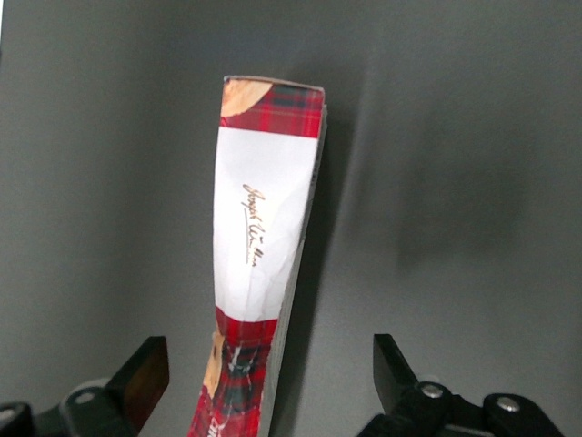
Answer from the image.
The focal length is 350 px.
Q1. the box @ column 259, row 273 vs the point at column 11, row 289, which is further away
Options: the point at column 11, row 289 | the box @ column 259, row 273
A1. the point at column 11, row 289

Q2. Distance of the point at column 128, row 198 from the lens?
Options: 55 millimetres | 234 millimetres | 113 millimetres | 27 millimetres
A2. 234 millimetres

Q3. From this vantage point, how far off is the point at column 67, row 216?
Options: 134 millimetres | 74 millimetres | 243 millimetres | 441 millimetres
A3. 243 millimetres

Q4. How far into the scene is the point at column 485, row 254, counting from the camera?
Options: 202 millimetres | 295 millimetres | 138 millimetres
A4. 202 millimetres

